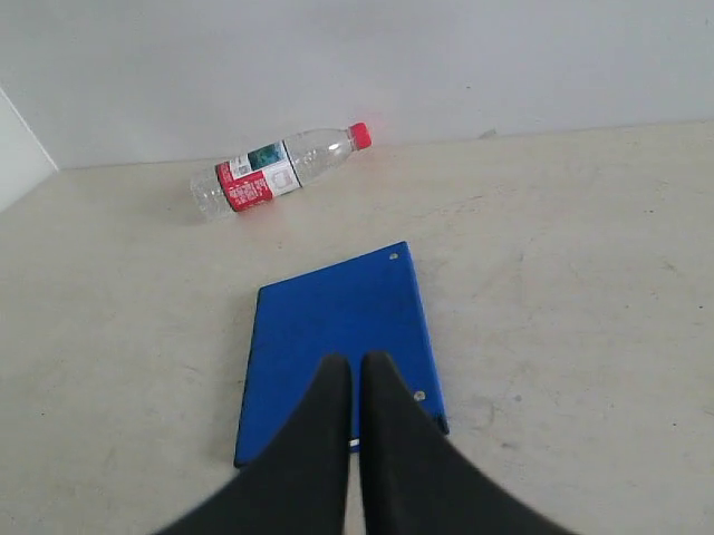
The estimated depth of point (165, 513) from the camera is 391 mm.
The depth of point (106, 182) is 952 mm.
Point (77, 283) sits 698 mm from the camera.
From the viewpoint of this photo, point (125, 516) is 399 mm away.
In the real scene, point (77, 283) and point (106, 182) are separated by 308 mm, point to point.
